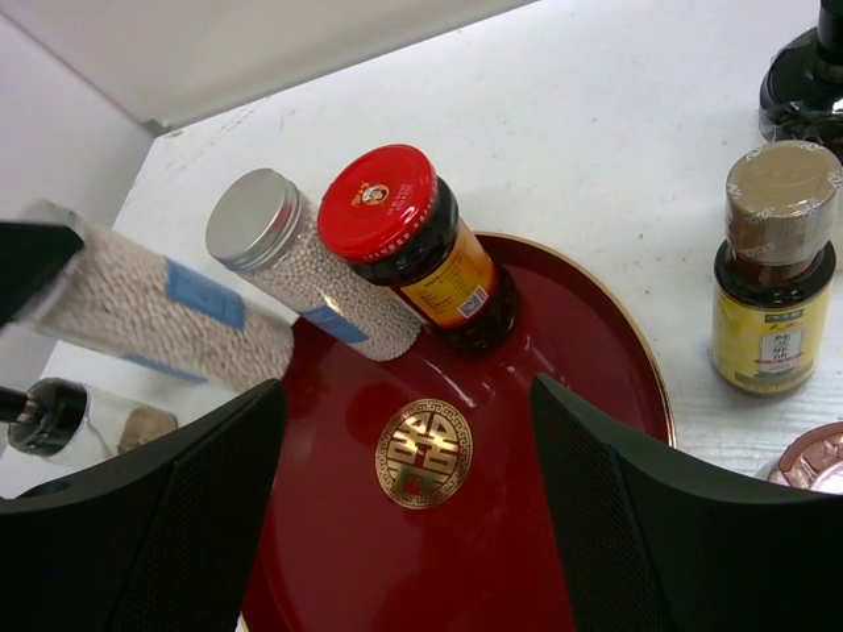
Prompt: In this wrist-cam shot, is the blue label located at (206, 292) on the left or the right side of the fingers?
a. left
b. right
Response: a

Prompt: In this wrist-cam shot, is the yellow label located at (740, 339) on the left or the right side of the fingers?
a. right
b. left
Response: a

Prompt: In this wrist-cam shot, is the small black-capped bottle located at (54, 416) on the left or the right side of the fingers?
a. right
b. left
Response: b

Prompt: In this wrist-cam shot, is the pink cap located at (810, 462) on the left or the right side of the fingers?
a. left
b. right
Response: b

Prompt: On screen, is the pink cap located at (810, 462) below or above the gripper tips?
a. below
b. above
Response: a

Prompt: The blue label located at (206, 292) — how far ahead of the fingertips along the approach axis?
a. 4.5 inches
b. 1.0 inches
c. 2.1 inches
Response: a

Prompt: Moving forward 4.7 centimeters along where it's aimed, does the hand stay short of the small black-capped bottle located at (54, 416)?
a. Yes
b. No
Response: a

